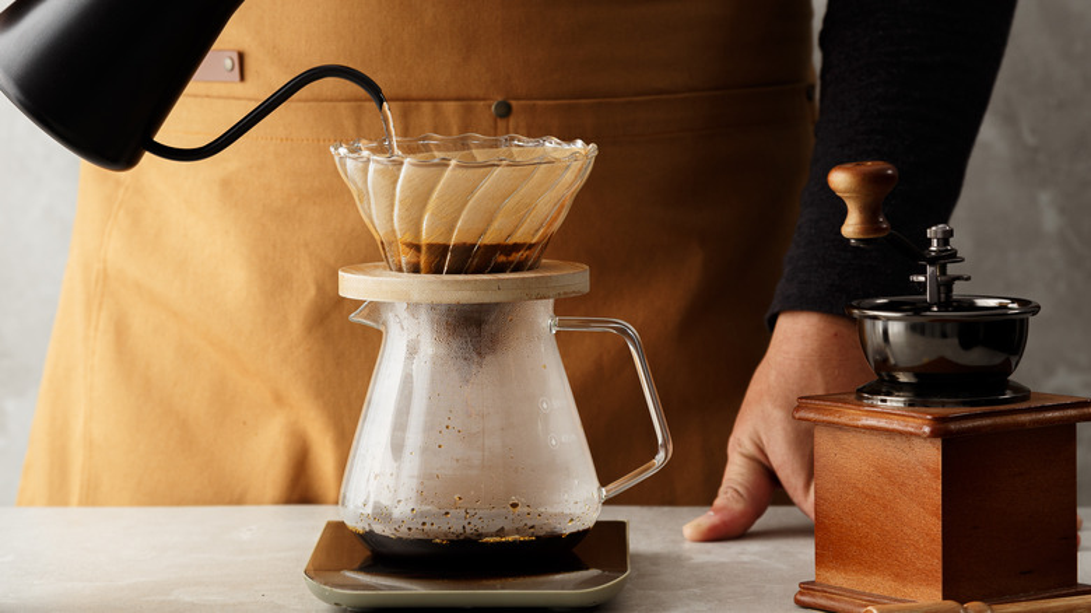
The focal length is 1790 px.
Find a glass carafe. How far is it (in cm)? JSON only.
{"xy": [476, 433], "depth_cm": 80.1}
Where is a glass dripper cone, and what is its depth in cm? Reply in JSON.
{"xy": [463, 199], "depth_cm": 78.8}
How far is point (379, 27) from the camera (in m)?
1.132
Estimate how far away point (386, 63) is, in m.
1.135
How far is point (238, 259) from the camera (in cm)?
117.3
